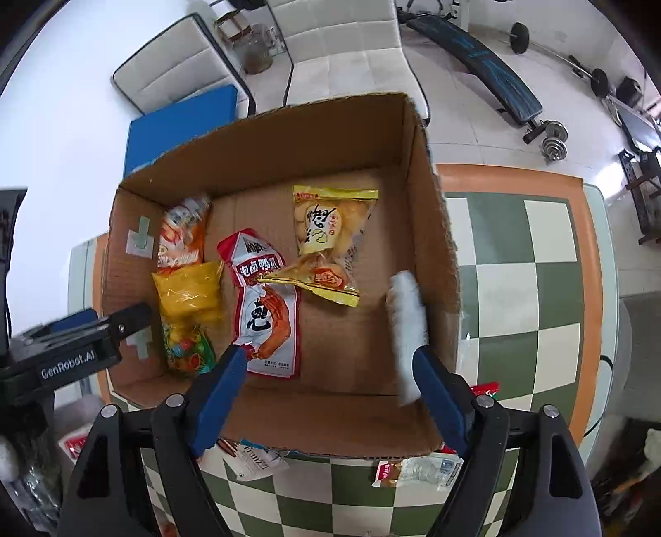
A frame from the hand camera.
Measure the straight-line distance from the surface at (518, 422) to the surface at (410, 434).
Roughly 4.9 inches

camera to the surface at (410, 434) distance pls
Roughly 6.3 inches

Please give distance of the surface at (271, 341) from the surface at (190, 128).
Roughly 30.9 inches

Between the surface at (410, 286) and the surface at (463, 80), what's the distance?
Roughly 65.2 inches

